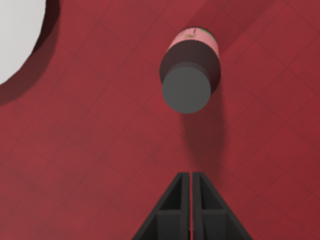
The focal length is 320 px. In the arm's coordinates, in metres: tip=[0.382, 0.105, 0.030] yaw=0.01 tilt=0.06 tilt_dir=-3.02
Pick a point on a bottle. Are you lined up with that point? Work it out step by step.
Bottle: pixel (189, 72)
Spot straight below the gripper: (200, 93)
Error right in the picture ≈ -0.007 m
Error up in the picture ≈ 0.013 m
Picture right, in the arm's axes = (cos(yaw), sin(yaw)) = (cos(0.01), sin(0.01)) = (1.000, 0.010)
Picture up, in the arm's axes = (-sin(yaw), cos(yaw)) = (-0.010, 1.000)
Move = error right * picture right + error up * picture up = -0.007 * (1.000, 0.010) + 0.013 * (-0.010, 1.000) = (-0.007, 0.013) m
Goal = tip + move = (0.382, 0.105) + (-0.007, 0.013) = (0.375, 0.118) m
Length of the move = sqrt((-0.007)^2 + 0.013^2) = 0.015 m
Lined up (within 0.02 m)? 0.015 < 0.02, so yes
